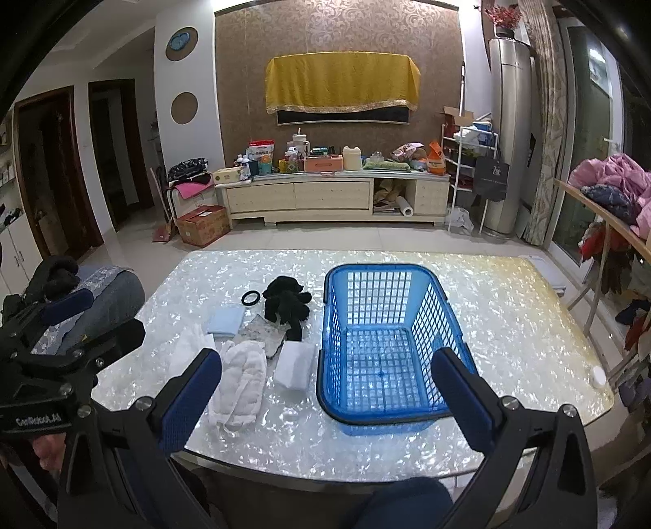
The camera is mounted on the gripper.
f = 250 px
the point at [145, 241] depth estimate: 197 centimeters
blue plastic lattice basket (x, y): [383, 346]
